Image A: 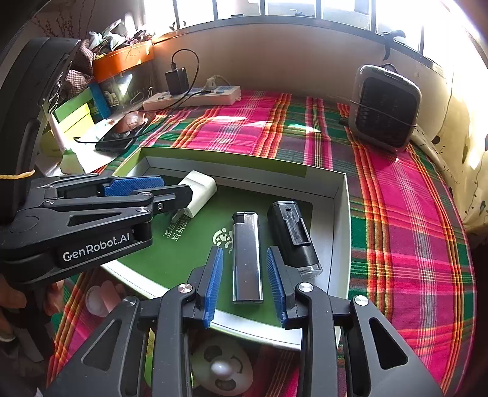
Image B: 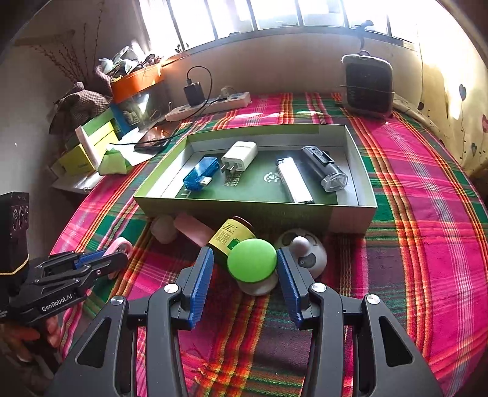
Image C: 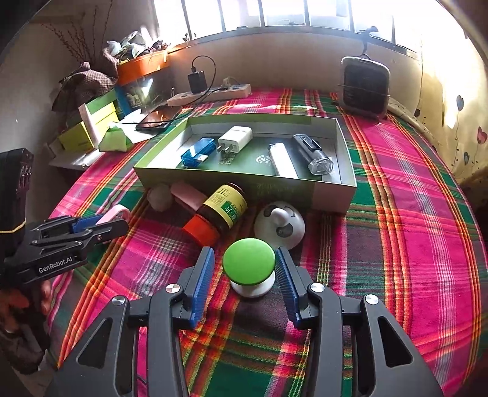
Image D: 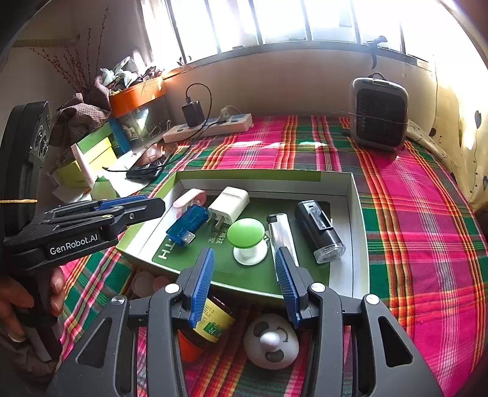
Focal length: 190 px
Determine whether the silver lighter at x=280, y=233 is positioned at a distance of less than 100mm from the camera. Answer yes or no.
No.
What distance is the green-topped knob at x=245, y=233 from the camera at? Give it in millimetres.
~161mm.
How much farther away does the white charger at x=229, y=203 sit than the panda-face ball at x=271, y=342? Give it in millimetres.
~113mm.
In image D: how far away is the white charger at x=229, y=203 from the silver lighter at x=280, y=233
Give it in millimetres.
~70mm.
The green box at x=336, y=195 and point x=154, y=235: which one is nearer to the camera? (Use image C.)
The green box at x=336, y=195.
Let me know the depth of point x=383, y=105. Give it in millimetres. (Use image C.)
~272mm.
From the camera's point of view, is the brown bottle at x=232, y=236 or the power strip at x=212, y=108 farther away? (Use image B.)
The power strip.
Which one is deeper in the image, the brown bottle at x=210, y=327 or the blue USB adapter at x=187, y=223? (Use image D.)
The blue USB adapter.
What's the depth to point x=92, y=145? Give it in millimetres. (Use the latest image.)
~425mm.
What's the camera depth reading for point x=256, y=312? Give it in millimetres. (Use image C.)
~117mm.
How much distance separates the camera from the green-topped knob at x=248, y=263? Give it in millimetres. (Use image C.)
~108mm.
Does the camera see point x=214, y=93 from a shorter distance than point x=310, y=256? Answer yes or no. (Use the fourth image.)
No.
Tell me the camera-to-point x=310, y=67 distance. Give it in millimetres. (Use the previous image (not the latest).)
~438mm.
